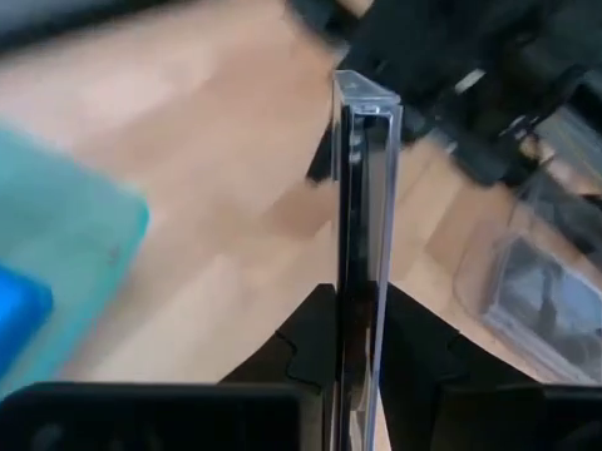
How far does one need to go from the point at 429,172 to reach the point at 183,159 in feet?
0.959

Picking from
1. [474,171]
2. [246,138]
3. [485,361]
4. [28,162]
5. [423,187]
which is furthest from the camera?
[423,187]

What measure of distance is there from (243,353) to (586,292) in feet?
1.457

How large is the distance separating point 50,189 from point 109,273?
80mm

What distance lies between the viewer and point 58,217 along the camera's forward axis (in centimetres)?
29.0

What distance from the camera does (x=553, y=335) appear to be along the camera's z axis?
43.3 centimetres

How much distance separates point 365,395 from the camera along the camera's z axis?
0.086 metres

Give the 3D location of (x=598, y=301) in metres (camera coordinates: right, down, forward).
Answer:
(0.370, 0.094, 0.501)

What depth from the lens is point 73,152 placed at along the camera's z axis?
0.320 metres

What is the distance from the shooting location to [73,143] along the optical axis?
32.4cm

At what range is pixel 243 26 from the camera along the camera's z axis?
1.609ft

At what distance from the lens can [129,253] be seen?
297 mm

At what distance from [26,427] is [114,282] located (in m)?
0.270

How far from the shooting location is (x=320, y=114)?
46.5cm

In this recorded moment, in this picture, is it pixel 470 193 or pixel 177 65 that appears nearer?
pixel 177 65

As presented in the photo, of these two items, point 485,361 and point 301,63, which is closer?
point 485,361

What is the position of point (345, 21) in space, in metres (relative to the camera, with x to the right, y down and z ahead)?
(0.030, -0.136, 0.271)

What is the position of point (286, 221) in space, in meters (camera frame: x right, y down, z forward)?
(-0.013, -0.004, 0.370)

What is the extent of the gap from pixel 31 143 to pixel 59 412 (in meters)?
0.343

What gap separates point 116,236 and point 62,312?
0.214 feet

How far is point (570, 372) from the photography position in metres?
0.413

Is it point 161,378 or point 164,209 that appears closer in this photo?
point 161,378

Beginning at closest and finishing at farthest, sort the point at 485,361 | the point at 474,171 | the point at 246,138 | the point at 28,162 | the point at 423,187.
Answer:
the point at 485,361 < the point at 474,171 < the point at 28,162 < the point at 246,138 < the point at 423,187
